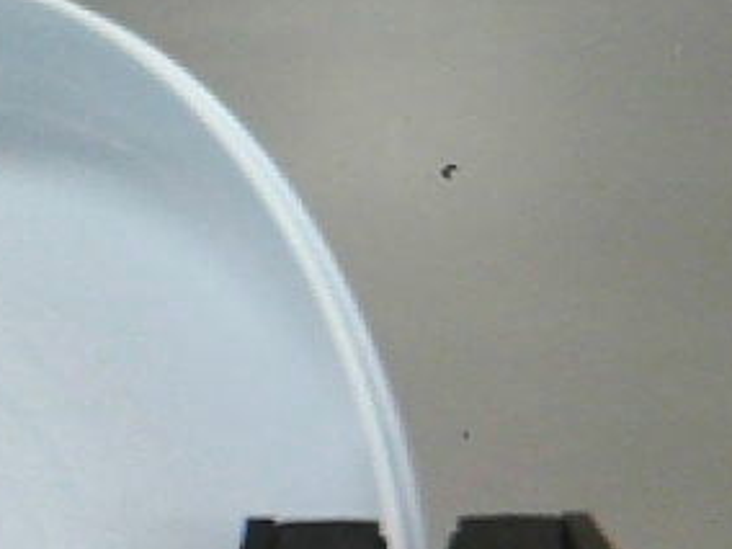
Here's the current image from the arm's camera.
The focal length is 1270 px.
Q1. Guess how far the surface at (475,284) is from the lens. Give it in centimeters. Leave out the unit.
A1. 136.8

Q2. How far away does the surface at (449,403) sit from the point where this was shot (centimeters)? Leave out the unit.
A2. 128.5

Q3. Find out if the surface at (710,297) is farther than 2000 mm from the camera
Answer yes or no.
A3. no

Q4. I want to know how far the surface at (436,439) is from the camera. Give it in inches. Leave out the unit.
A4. 49.6

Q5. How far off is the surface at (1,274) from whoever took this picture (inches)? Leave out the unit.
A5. 6.4

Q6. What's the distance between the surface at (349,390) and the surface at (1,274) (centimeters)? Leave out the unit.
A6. 5.8

